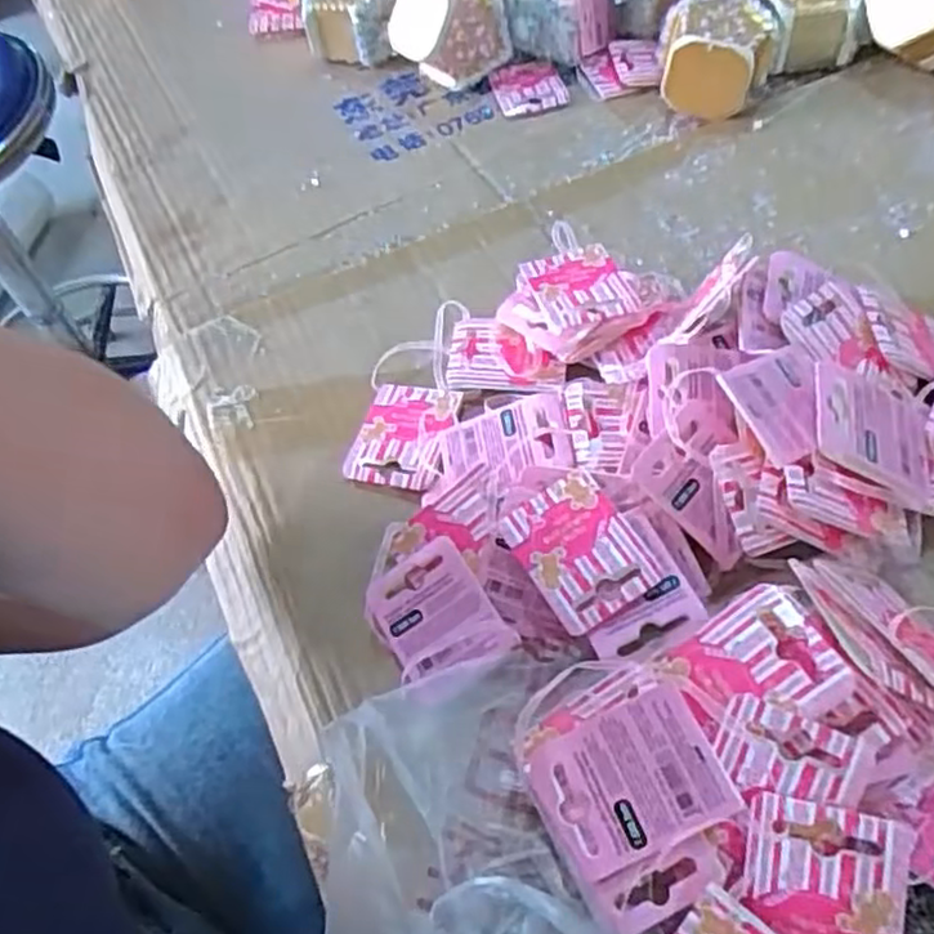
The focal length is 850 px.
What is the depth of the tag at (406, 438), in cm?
42.0
